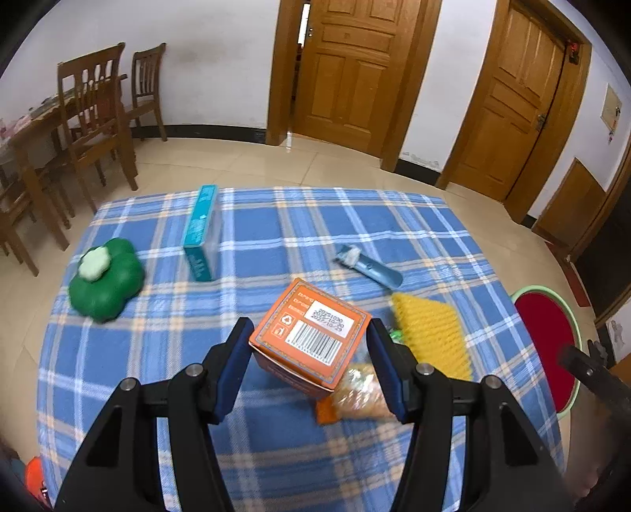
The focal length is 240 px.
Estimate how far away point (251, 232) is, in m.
0.259
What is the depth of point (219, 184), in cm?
128.8
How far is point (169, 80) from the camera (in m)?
1.296
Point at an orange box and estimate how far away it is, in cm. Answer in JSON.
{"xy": [307, 338], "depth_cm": 10.4}
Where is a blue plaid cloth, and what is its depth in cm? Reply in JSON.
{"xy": [279, 461], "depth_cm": 12.2}
